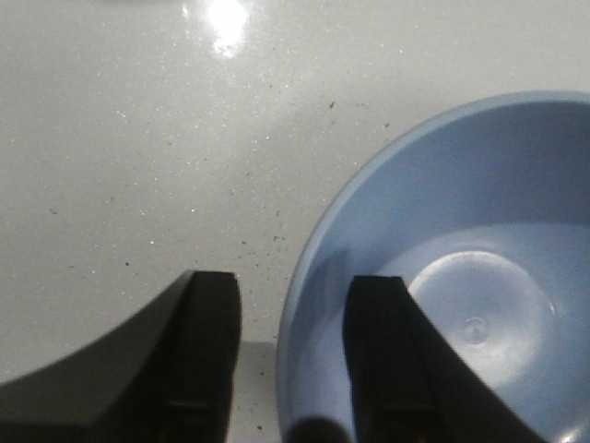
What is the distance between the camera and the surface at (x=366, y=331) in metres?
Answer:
roughly 0.092 meters
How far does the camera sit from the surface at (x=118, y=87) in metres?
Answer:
roughly 0.173 meters
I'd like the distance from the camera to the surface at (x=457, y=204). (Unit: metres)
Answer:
roughly 0.150 meters
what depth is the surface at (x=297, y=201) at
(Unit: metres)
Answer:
roughly 0.168 meters
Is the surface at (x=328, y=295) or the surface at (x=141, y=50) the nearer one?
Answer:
the surface at (x=328, y=295)
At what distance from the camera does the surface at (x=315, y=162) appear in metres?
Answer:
roughly 0.170 meters
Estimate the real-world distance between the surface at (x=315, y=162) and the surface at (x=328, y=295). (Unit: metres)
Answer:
roughly 0.055 meters
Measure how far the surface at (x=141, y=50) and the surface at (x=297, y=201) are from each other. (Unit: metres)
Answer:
roughly 0.083 meters
